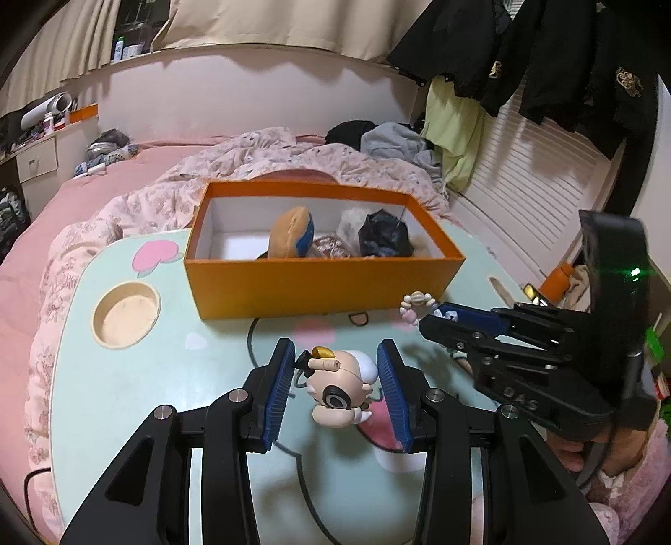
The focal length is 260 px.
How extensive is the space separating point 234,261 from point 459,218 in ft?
3.560

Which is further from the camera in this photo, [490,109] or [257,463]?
[490,109]

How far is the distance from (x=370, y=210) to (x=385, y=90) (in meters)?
1.298

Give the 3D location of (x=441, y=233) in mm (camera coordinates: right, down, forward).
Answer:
(115, -50, 256)

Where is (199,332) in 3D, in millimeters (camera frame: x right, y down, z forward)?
(-110, 42, 190)

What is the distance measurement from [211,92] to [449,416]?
148.4cm

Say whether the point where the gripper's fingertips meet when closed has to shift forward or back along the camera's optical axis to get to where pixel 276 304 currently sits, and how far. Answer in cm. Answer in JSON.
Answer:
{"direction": "forward", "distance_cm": 7.2}

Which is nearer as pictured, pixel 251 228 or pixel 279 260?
pixel 279 260

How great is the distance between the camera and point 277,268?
0.172 meters

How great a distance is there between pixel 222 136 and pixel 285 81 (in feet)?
1.445

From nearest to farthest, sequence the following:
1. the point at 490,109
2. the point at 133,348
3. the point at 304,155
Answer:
the point at 133,348
the point at 490,109
the point at 304,155

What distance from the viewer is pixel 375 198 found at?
11.69 inches

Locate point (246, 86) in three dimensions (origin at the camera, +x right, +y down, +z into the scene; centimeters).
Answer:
(-44.0, -98.6, 97.6)

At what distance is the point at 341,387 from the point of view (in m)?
0.094

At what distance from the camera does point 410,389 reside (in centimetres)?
7.8

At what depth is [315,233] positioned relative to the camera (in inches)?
12.06

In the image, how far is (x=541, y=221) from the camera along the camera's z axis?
0.634 m

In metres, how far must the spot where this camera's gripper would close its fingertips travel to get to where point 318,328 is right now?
0.089

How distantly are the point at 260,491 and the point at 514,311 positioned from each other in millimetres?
219

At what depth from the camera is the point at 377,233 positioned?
9.33 inches

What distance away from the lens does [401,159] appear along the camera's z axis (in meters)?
1.113

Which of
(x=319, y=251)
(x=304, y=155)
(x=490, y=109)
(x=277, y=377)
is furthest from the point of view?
(x=304, y=155)

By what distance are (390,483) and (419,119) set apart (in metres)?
1.528

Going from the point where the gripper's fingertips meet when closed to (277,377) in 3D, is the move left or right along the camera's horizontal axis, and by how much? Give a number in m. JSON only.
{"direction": "left", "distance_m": 0.020}

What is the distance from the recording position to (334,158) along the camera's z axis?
1008 millimetres

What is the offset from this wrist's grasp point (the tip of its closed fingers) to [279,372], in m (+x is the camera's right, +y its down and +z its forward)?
(-0.019, -0.001, -0.041)

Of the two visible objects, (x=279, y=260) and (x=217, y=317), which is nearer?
(x=279, y=260)
